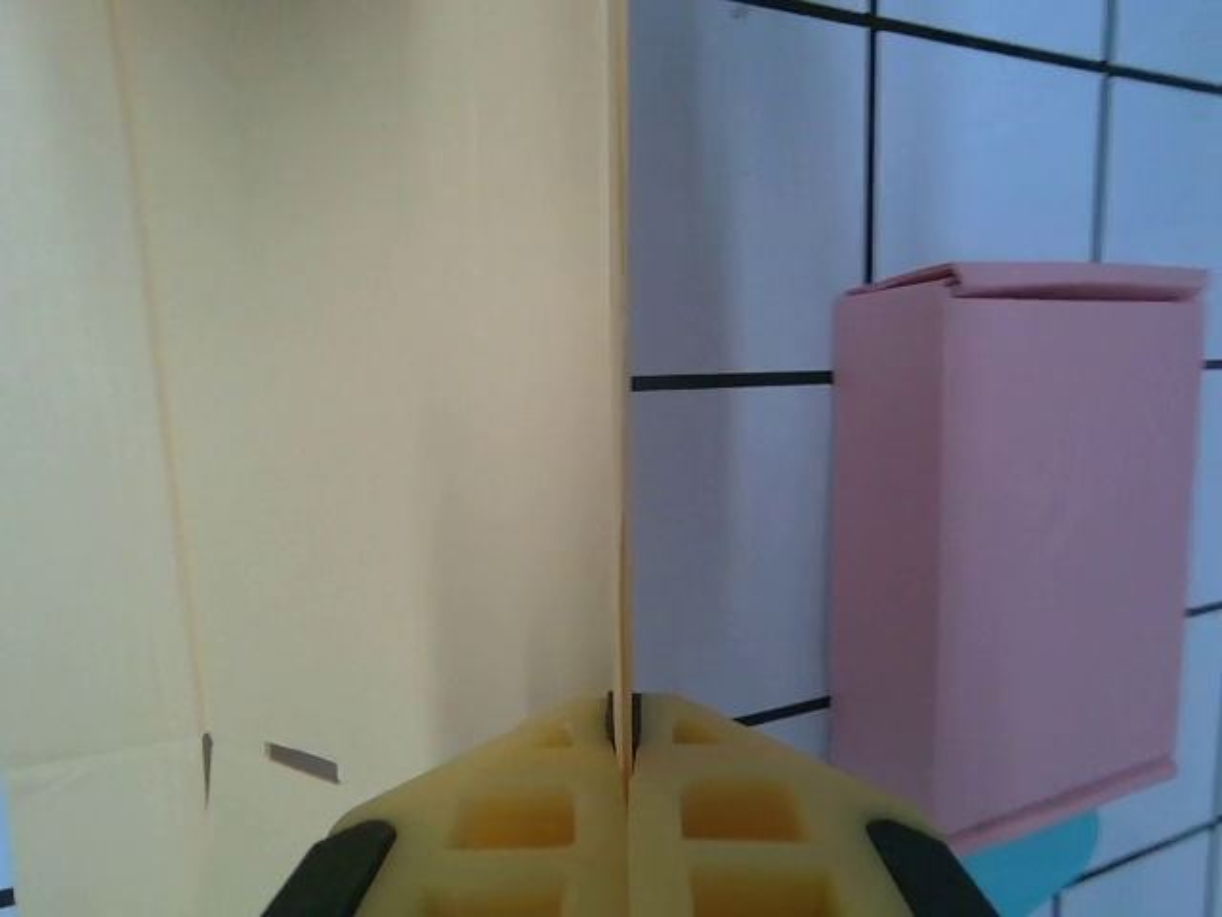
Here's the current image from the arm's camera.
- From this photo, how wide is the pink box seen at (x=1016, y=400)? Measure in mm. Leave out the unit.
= 108
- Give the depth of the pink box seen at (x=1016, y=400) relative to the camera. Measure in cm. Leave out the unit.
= 19.2
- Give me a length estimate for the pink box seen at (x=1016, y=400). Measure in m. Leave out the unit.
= 0.154
